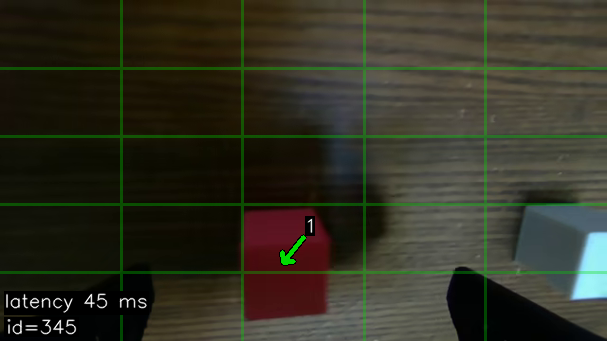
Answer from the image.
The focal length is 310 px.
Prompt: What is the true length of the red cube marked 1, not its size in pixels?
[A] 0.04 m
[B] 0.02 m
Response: A

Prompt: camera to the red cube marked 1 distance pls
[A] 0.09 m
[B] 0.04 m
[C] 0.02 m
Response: A

